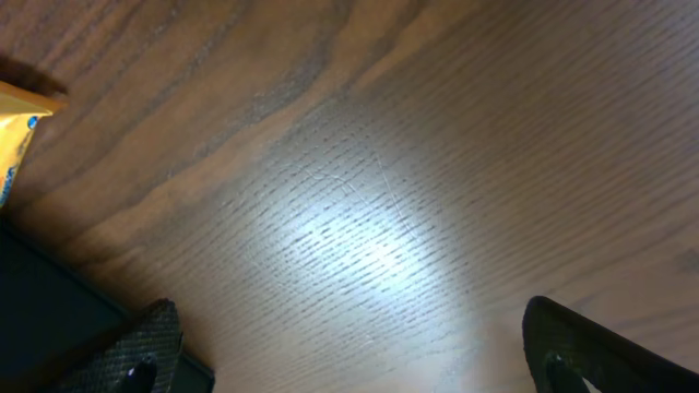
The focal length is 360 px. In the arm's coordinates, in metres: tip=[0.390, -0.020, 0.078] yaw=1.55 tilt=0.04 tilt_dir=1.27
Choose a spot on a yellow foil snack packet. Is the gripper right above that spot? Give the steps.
Yellow foil snack packet: at (25, 107)
Where the gripper would land: (341, 188)
Error right in the picture ≈ -0.126 m
Error up in the picture ≈ 0.043 m
Picture right, in the arm's axes = (cos(yaw), sin(yaw)) = (cos(1.55), sin(1.55)) = (0.021, 1.000)
Picture up, in the arm's axes = (-sin(yaw), cos(yaw)) = (-1.000, 0.021)
Move = error right × picture right + error up × picture up = -0.126 × (0.021, 1.000) + 0.043 × (-1.000, 0.021) = (-0.046, -0.125) m
New position = tip + move = (0.390, -0.020) + (-0.046, -0.125) = (0.344, -0.145) m
Length of the move = √((-0.046)² + (-0.125)²) = 0.133 m
Lined up (within 0.02 m)? 0.133 ≥ 0.02, so no
